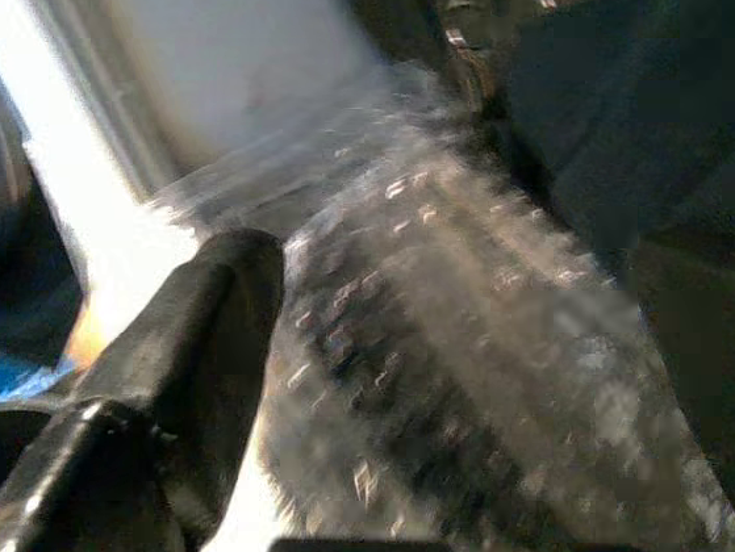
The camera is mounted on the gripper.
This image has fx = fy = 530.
Which is closer to where the photo was taken from, the spot at pixel (627,250) or the spot at pixel (145,330)?
the spot at pixel (145,330)
What's the camera's distance to the spot at pixel (652,312)? I need it in mm.
approx. 95 mm
Is the spot at pixel (170,281) more than 49 mm from where the picture was taken?
yep
the depth at the spot at pixel (132,326)? I need it in mm.
approx. 66 mm
